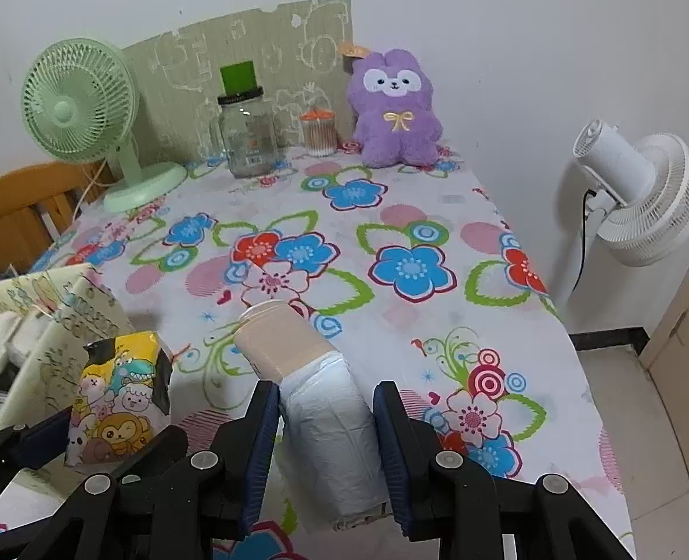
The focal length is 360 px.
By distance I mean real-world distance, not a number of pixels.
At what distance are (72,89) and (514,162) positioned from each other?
0.80m

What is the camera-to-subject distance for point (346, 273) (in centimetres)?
33.2

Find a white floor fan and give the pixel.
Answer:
(641,195)

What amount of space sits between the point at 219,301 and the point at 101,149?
1.217 feet

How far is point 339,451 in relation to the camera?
10.0 centimetres

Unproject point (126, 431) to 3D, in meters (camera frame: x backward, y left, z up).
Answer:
(-0.122, 0.092, -0.064)

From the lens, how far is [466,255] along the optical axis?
0.34m

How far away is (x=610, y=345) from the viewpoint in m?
1.05

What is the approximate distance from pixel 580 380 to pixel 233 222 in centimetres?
41.1

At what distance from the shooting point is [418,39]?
521 mm

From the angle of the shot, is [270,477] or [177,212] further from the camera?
[177,212]

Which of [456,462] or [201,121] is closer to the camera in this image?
[456,462]

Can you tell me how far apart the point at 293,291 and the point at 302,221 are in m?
0.12

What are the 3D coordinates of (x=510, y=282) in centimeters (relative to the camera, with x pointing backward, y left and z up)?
(-30.7, -15.4, 0.0)

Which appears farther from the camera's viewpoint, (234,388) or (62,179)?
(62,179)

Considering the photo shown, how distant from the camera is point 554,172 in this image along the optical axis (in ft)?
2.18

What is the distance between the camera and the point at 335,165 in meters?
0.55

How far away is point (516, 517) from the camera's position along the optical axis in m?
0.06
